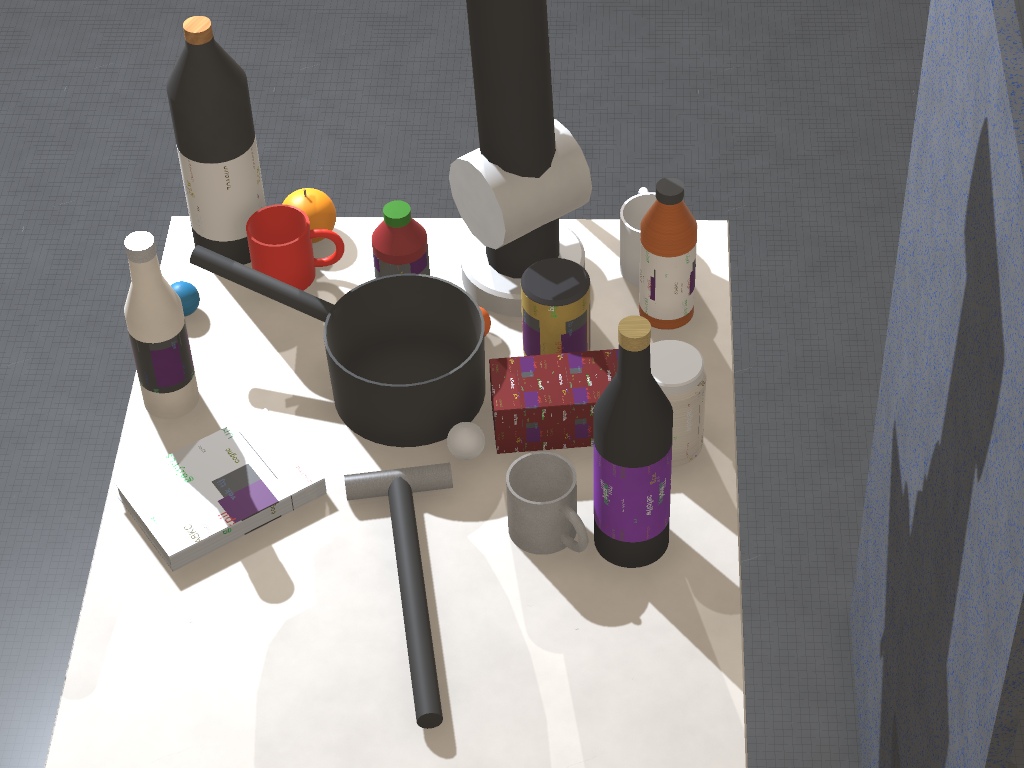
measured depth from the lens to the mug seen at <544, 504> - 2.14 m
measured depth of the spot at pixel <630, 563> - 2.18 m
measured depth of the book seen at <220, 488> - 2.24 m
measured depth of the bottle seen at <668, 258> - 2.34 m
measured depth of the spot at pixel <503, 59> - 2.23 m
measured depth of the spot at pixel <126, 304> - 2.26 m
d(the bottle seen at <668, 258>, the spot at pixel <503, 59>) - 0.29 m
